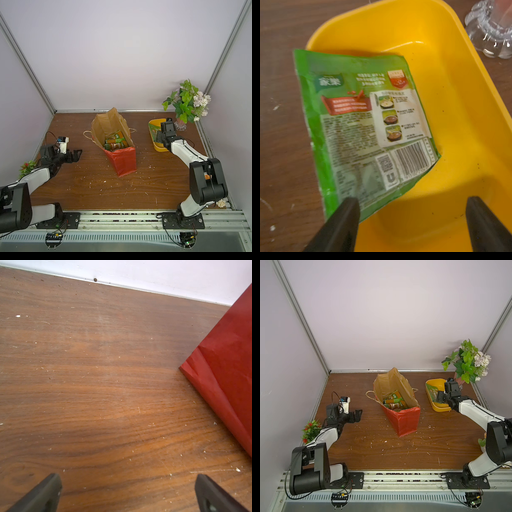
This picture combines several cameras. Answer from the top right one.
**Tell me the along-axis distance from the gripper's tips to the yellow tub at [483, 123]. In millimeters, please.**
About 97 millimeters

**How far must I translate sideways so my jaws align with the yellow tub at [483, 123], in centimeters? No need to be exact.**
Right 9 centimeters

